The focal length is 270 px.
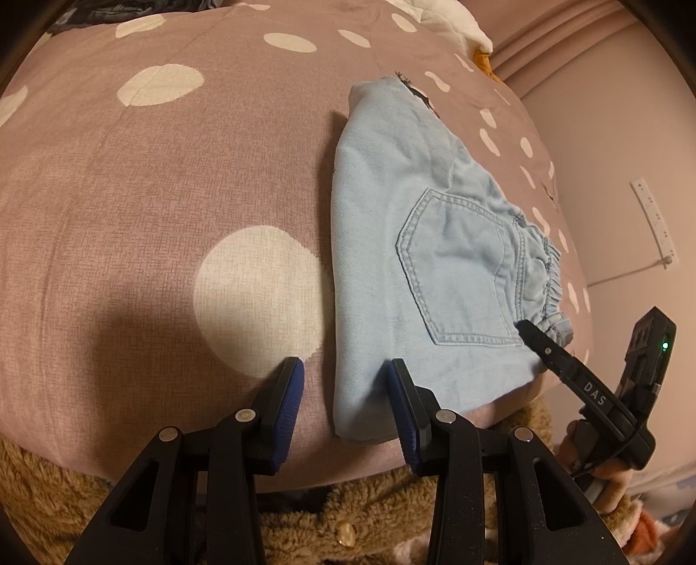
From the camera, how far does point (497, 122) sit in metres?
0.514

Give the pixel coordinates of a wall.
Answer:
[630,130]

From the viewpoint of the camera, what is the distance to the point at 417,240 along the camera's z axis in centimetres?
14.5

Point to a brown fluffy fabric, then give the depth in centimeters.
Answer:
(348, 522), 14.0 centimeters

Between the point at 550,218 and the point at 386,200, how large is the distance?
0.605 meters

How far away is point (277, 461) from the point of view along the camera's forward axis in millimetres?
63

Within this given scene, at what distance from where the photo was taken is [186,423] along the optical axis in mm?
80

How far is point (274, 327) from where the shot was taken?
0.110 meters

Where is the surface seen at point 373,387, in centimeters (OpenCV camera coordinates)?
(1.2, 4.0, 11.5)

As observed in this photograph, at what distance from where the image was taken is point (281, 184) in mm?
133

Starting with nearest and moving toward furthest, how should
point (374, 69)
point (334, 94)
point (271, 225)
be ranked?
point (271, 225) → point (334, 94) → point (374, 69)

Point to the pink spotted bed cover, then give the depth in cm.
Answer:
(152, 195), 9.4 cm

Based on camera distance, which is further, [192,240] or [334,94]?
[334,94]

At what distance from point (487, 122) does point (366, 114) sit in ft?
1.878

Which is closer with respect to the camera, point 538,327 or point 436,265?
point 436,265

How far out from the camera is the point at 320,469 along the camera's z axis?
0.354 ft

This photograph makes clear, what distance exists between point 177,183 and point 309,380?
4.43 inches

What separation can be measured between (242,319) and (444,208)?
0.133 metres

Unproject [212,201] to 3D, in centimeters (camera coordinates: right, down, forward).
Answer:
(-6.4, -4.6, 11.0)

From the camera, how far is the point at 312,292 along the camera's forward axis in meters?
0.124
